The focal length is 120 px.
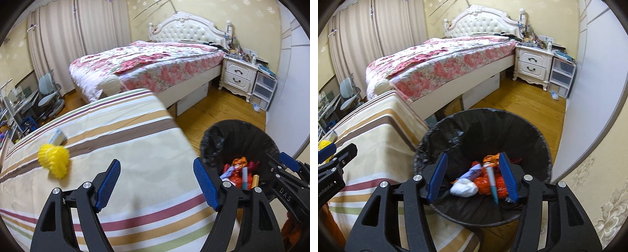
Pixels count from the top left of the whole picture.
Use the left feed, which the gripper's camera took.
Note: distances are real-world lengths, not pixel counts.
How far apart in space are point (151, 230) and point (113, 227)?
0.04 m

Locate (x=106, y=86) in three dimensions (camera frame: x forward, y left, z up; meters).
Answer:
(0.458, 0.214, 0.188)

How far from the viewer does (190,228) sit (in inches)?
3.83

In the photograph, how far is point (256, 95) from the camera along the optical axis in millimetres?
1190

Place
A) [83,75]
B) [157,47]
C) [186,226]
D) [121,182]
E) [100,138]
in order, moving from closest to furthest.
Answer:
[186,226], [121,182], [100,138], [83,75], [157,47]

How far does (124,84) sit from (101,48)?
2.52 m

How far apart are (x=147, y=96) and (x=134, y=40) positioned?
10.647ft

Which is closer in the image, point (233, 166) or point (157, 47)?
point (233, 166)

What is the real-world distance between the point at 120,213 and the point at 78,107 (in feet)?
6.56

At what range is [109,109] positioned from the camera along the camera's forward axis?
27.3cm

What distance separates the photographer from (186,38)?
1.68 metres

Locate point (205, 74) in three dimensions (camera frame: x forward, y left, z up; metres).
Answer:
(1.115, -0.535, 0.611)

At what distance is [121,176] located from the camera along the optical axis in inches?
5.97

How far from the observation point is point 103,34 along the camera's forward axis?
186.0 centimetres

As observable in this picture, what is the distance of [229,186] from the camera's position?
0.07m

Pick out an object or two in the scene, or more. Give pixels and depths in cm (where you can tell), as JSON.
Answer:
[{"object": "desk chair", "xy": [48, 95]}, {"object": "small pale pack", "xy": [57, 137], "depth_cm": 18.5}, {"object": "white nightstand", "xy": [238, 75], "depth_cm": 122.1}, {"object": "floral quilt", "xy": [155, 61], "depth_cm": 65.8}, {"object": "yellow can", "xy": [255, 179]}, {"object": "striped cloth", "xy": [135, 147], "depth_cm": 18.6}]

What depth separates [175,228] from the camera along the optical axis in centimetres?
9.9

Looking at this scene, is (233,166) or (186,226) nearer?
(186,226)
